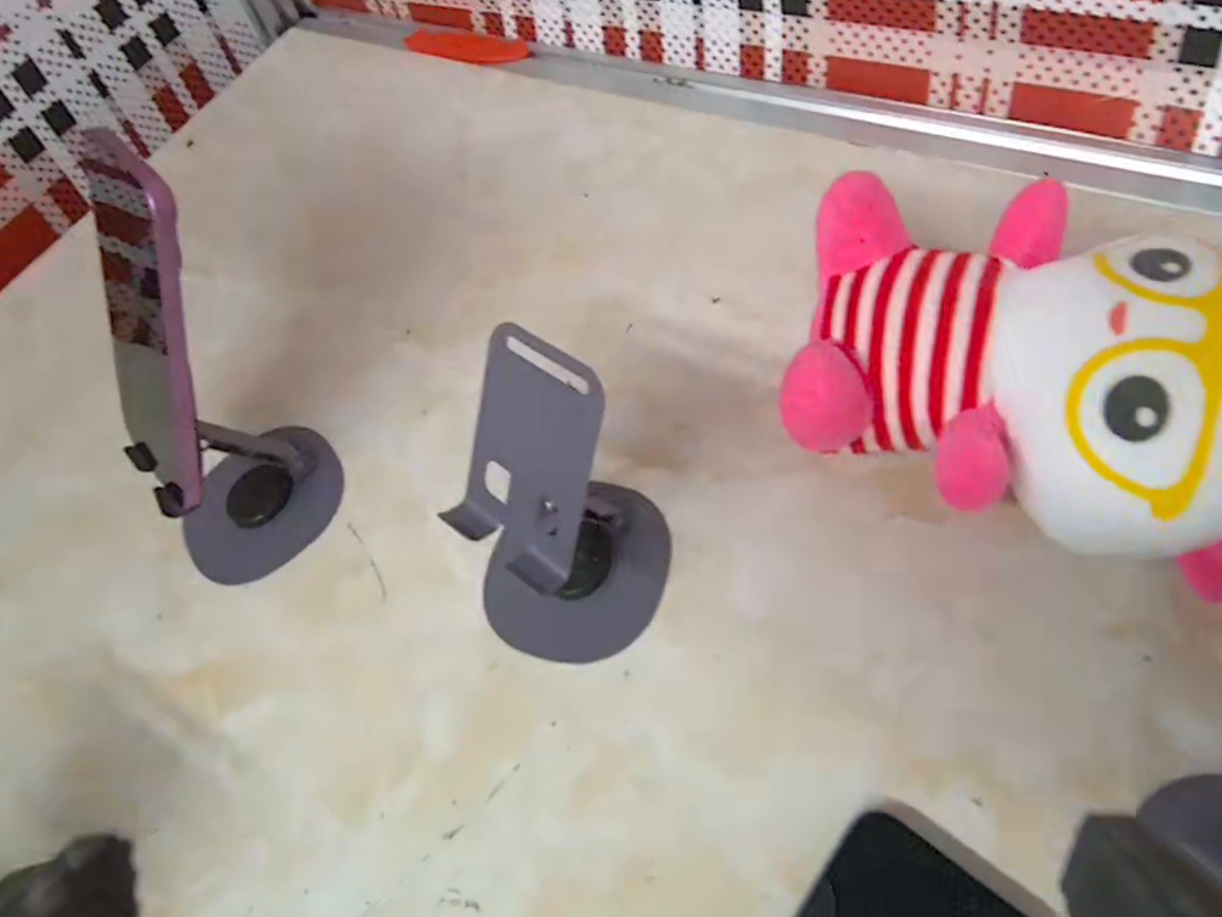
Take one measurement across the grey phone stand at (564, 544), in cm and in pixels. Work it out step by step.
Physical size ≈ 12.4 cm
Edge pixels: (484, 375), (615, 651)
Size in the image = sqrt((615 - 484)^2 + (651 - 375)^2) = 306 px
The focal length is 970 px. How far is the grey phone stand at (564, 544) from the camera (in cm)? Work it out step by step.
Distance = focal length * physical size / size in the image = 970 * 12.4 / 306 = 39.3 cm
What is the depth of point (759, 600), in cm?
39.9
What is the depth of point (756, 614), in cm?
39.5
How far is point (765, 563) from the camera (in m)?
0.409
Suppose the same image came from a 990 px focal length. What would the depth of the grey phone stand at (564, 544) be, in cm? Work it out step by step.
Distance = focal length * physical size / size in the image = 990 * 12.4 / 306 = 40.1 cm
